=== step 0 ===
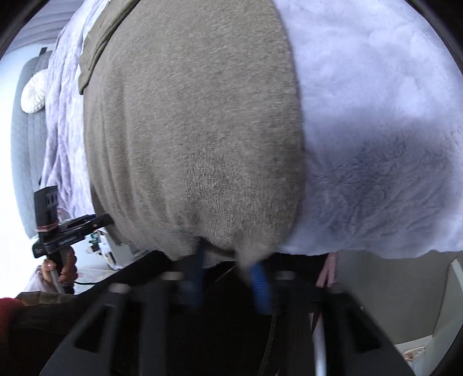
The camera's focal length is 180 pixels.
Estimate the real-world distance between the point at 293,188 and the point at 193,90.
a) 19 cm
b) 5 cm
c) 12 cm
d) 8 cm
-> d)
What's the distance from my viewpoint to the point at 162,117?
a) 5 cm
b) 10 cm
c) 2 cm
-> b)
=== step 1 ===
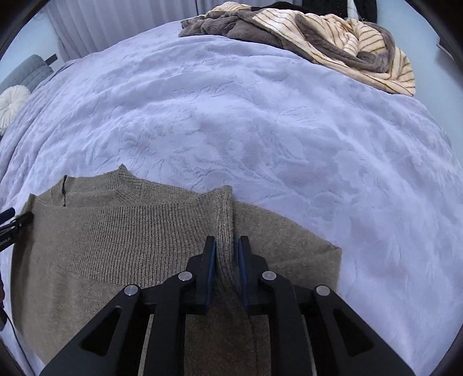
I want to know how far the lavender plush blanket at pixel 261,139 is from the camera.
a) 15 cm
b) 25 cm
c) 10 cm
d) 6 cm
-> a)
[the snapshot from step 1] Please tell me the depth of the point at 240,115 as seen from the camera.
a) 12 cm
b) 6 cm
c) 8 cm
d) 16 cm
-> d)
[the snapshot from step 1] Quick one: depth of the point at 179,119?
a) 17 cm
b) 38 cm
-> a)
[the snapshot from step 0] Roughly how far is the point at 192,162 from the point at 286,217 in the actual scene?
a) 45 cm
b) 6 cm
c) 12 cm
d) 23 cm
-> b)
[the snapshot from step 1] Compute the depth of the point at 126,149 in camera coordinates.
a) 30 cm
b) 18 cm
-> b)
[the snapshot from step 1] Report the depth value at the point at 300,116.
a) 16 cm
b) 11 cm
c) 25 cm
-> a)
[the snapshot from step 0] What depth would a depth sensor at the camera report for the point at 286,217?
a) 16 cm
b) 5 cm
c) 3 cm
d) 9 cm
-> d)
